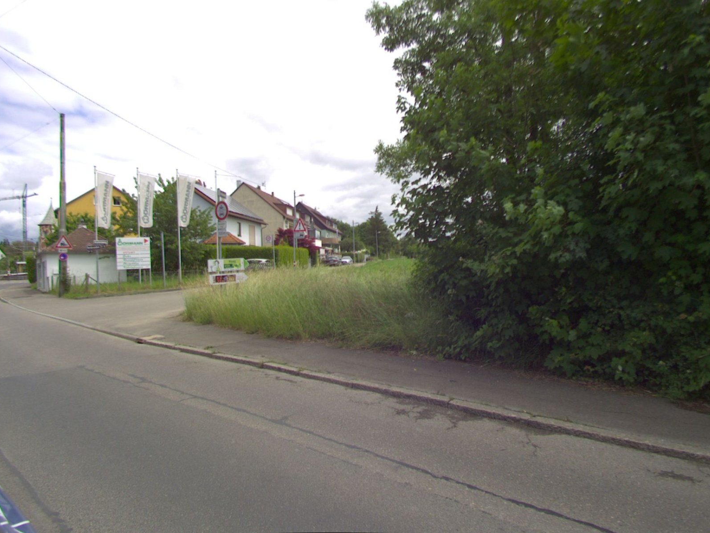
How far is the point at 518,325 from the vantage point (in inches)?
235

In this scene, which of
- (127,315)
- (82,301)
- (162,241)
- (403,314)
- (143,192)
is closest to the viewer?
(403,314)

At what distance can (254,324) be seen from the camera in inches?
383

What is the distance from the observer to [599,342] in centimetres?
553

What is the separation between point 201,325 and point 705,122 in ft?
33.9

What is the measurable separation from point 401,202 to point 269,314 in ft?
13.6

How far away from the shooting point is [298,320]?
8958 millimetres

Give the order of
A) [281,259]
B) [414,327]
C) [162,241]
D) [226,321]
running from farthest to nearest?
[281,259] > [162,241] > [226,321] > [414,327]

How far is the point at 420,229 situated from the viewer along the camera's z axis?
685 centimetres

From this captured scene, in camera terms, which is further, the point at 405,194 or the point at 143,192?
the point at 143,192

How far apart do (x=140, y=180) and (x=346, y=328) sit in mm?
23201

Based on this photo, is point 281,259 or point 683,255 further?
point 281,259

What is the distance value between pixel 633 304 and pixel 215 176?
87.7 ft

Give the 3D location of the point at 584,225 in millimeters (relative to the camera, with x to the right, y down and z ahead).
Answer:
(2503, -438, 4968)

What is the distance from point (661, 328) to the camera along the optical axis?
517cm

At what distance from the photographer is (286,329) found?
8956 millimetres

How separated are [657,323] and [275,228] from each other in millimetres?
54825

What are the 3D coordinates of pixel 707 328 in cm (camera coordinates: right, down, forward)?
(379, 65, 496)

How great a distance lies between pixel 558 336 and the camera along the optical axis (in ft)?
18.8

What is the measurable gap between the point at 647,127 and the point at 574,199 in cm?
99

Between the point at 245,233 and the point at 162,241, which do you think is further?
the point at 245,233

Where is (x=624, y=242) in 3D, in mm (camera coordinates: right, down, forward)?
(3044, -269, 5162)

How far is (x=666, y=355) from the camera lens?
17.2ft
